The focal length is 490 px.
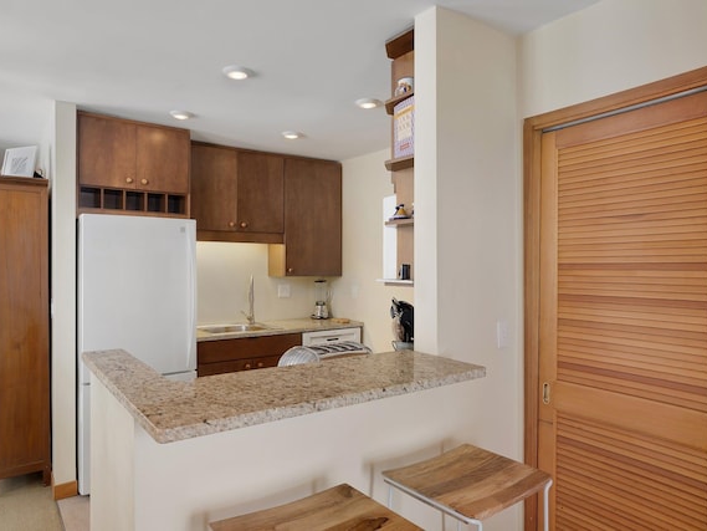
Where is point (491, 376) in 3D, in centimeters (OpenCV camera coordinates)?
(57, 45, 202)

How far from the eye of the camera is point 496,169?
80.8 inches

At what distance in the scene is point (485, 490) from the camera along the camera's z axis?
132cm

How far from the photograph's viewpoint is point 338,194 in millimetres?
4697

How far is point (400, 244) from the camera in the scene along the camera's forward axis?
2.24 m

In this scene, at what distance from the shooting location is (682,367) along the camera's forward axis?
1.70 meters

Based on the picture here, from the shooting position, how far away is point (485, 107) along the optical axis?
6.60 ft

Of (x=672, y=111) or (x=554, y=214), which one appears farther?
(x=554, y=214)

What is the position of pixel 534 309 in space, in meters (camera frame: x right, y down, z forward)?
(0.77, 0.19, 2.09)

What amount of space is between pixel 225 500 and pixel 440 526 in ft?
2.87

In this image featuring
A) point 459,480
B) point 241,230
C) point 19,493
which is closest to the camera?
point 459,480

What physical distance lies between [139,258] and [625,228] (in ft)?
8.79

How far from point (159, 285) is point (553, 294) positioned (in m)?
2.36

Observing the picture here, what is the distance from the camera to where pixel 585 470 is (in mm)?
1952

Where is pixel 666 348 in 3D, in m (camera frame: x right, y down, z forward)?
(1.10, 0.29, 1.74)

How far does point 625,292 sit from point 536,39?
112 cm

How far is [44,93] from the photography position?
110 inches

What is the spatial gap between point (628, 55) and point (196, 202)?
3069 mm

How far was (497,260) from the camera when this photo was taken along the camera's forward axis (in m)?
2.05

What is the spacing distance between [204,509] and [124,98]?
8.21ft

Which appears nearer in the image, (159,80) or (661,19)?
(661,19)

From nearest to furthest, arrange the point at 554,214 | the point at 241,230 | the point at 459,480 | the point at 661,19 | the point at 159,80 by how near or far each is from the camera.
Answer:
1. the point at 459,480
2. the point at 661,19
3. the point at 554,214
4. the point at 159,80
5. the point at 241,230

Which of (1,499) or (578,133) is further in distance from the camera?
(1,499)
